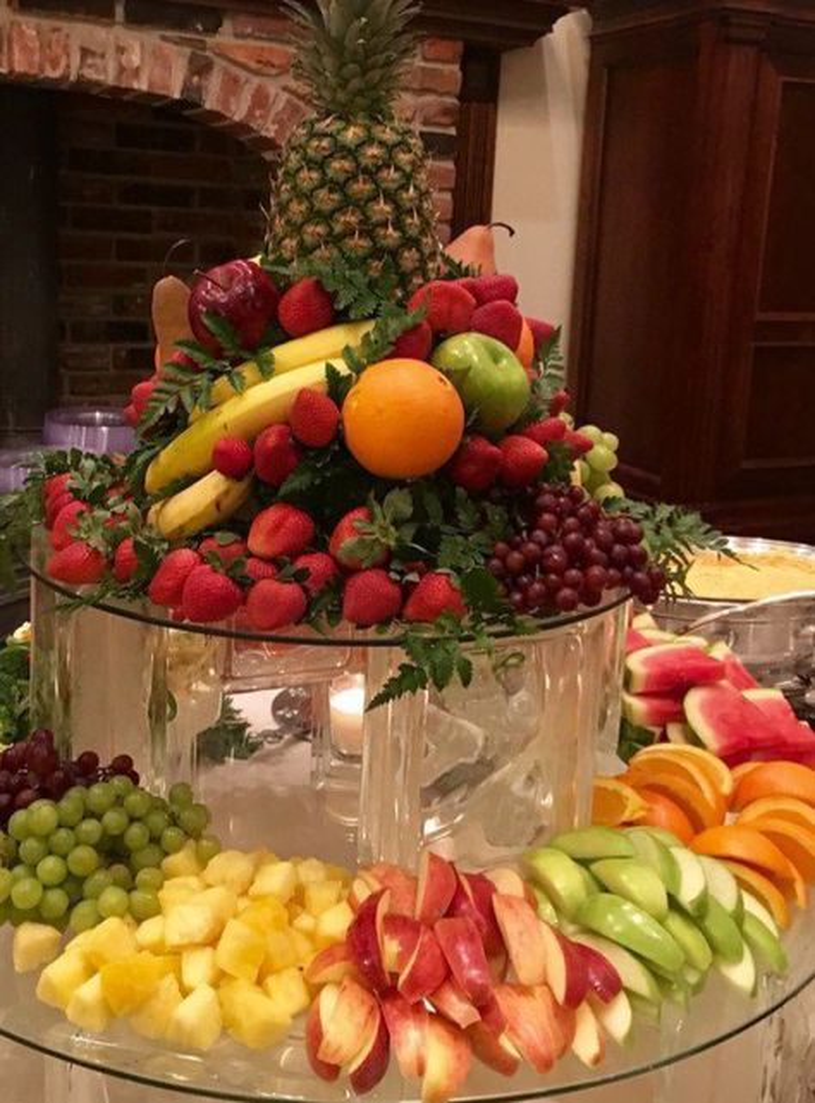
**Question:** Check whether the orange fruit at pixel <403, 419> measures more than 0.2m from side to side. (yes/no)
**Answer:** no

**Question:** The watermelon slice at pixel <671, 670> — depth, in m? A rough figure will do. Just the number.
**Answer:** 1.8

**Question:** Judging by the image, how wide do you think the bunch of red grape at pixel <571, 554> is, in m? A rough figure will do. Just the number.
**Answer:** 0.1

